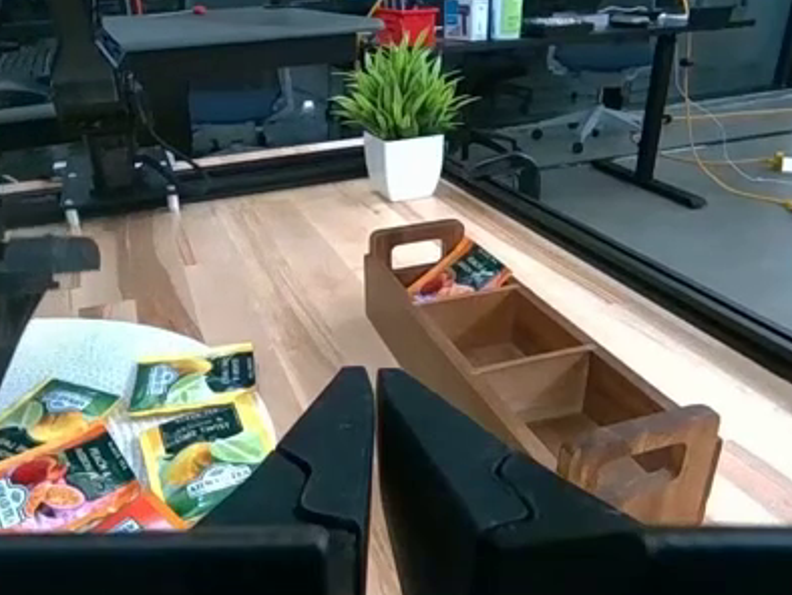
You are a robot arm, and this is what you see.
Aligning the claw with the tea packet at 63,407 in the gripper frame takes 16 cm to the left and 15 cm down.
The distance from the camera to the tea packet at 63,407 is 38 cm.
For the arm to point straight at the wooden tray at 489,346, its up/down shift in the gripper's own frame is 13 cm down.
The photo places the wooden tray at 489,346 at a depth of 41 cm.
